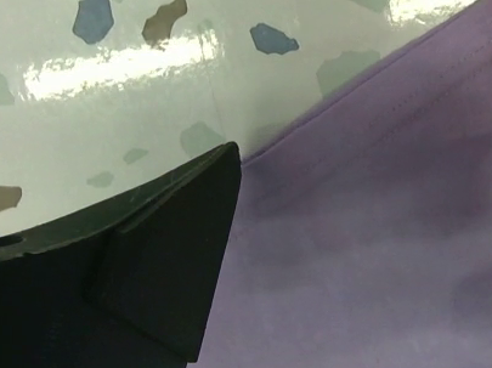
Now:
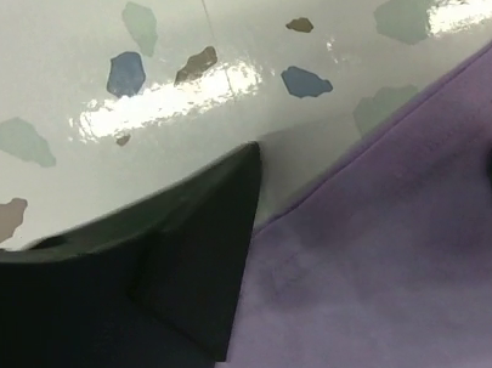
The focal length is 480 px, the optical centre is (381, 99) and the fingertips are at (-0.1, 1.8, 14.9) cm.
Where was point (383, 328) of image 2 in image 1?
[337, 281]
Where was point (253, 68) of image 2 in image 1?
[222, 22]
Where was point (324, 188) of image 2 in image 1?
[290, 138]
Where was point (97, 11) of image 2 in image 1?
out of view
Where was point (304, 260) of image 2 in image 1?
[265, 205]
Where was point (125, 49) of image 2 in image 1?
out of view
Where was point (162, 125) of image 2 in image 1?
[128, 71]
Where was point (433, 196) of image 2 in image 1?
[393, 152]
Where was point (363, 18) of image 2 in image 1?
out of view
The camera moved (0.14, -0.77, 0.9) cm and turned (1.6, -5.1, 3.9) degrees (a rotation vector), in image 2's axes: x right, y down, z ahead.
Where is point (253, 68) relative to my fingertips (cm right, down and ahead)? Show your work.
In image 1: (222, 22)
Lens distortion: small
Corrected for the turn = (222, 22) rotated by (-1.6, 5.1, -3.9) degrees = (264, 47)
Disparity in y = 47 − 68 = -21 px
Pixels from centre = 47 − 99 = -52 px
Depth = (focal length × move down − pixels from centre × move ahead) ÷ disparity = (480 × (-0.77) − (-52) × 0.9) ÷ (-21) = (-369.6 − (-46.8)) ÷ (-21) = -322.8 ÷ (-21) = 15.4 cm
Right of the camera = (x − centre x) × depth ÷ focal length = (253 − 381) × 15.4 ÷ 480 = -4.1 cm
Down from the camera = (y − centre y) × depth ÷ focal length = (68 − 99) × 15.4 ÷ 480 = -1.0 cm
Offset = (right, down, depth) − fingertips = (-4.1, -1.0, 15.4) − (-0.1, 1.8, 14.9) = (-4.0, -2.8, 0.5) cm
If I closed now, would that point be between the fingertips? no
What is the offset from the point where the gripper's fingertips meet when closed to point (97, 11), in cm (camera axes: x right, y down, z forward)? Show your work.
In image 1: out of view, so can't triangulate
Depth by eye ≈ 14.7 cm
Right of the camera = (x − centre x) × depth ÷ focal length = (97 − 381) × 14.7 ÷ 480 = -8.7 cm
Down from the camera = (y − centre y) × depth ÷ focal length = (11 − 99) × 14.7 ÷ 480 = -2.7 cm
Offset = (right, down, depth) − fingertips = (-8.7, -2.7, 14.7) − (-0.1, 1.8, 14.9) = (-8.6, -4.5, -0.2) cm
If I closed now, would that point be between the fingertips? no
